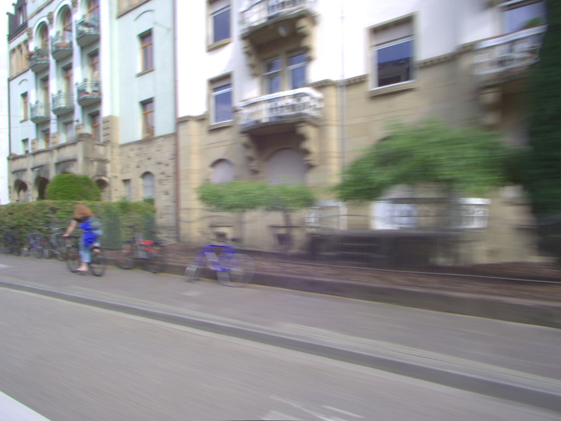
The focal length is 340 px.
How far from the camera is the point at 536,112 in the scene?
5093 mm

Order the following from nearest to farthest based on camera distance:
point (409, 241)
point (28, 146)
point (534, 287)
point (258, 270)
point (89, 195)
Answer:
1. point (534, 287)
2. point (258, 270)
3. point (409, 241)
4. point (89, 195)
5. point (28, 146)

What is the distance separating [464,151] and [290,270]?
3.80 meters

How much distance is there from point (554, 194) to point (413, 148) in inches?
78.6

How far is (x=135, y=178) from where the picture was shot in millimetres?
18469

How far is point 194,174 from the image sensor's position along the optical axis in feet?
52.3

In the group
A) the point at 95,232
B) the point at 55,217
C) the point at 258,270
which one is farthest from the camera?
the point at 55,217

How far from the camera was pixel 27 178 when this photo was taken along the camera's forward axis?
69.4 ft

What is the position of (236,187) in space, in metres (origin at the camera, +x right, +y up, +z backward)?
(-1.22, 0.59, -9.38)

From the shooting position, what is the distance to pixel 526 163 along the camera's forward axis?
5.27 m

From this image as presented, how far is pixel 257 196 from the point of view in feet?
27.9

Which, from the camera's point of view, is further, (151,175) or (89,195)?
(151,175)

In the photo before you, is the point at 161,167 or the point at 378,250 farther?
the point at 161,167

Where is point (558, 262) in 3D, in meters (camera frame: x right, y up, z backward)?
(3.93, -0.71, -5.10)

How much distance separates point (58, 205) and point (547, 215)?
1319cm

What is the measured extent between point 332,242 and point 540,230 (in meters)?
4.37

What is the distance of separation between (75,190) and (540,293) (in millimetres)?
14575

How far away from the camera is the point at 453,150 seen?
5.70 meters

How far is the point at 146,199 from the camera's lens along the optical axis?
15.0m

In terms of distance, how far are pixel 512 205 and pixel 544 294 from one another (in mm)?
5181

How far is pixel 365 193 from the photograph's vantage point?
6.50 metres

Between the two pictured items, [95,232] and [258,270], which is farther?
[95,232]

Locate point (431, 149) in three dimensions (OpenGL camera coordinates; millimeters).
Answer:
(2405, 938, -5683)
